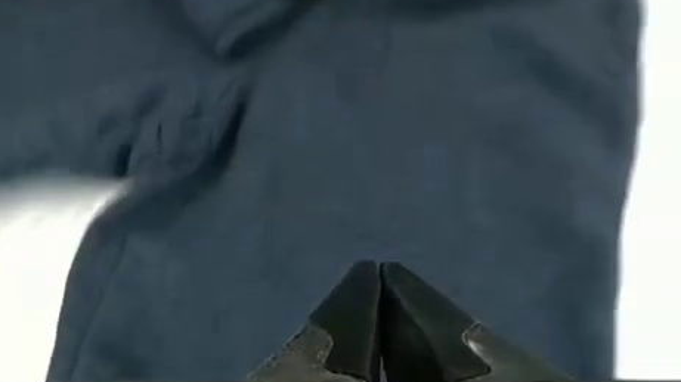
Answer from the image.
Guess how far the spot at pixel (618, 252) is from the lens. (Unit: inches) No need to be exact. I'd estimate 8 in.
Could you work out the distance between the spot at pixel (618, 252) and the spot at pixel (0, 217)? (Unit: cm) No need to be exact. Just about 25 cm.
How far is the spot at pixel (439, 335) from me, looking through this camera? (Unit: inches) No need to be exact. Roughly 3 in.
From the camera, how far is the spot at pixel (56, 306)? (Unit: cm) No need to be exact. Roughly 17 cm.
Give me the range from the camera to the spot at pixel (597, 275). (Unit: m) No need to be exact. The camera is 0.19 m from the spot at pixel (597, 275).
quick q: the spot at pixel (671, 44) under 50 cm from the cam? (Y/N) Y
